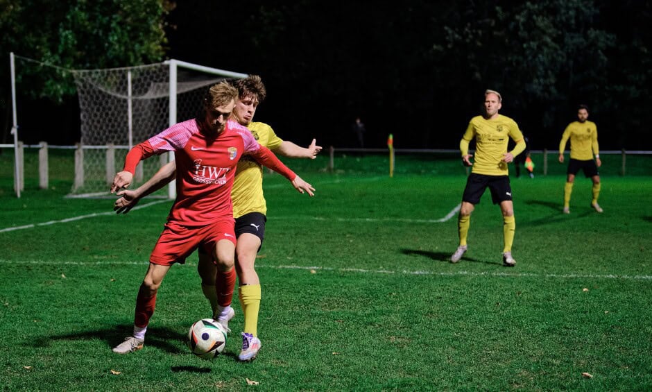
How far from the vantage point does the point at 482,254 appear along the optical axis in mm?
10453

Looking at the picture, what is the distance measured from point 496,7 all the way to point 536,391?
36.7m

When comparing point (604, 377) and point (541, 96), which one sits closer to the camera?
point (604, 377)

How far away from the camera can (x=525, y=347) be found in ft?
19.0

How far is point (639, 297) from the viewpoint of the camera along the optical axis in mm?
7586

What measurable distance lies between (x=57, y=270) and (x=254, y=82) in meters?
4.29

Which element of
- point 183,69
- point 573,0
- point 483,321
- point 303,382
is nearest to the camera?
point 303,382

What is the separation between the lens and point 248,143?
582cm

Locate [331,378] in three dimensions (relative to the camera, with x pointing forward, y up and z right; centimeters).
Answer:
(505, -115, 4)

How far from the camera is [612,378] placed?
198 inches

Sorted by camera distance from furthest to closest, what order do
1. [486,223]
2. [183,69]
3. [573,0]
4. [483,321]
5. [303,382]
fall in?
[573,0] → [183,69] → [486,223] → [483,321] → [303,382]

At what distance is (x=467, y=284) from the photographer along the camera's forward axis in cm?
830

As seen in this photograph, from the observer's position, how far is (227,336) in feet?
20.1

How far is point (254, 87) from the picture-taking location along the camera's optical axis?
5.96 m

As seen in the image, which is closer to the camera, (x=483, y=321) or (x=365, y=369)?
(x=365, y=369)

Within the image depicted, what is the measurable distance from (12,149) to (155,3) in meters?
9.98

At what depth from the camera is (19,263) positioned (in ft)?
31.3

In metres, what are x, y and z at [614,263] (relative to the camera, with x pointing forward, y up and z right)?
(9.62, -0.82, 3.46)

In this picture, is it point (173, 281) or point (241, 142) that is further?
point (173, 281)

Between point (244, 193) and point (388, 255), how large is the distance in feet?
14.6

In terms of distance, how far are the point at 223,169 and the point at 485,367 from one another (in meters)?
2.24

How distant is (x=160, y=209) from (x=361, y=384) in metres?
12.0

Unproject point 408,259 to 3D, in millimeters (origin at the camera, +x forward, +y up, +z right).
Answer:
(10000, -796, 1035)
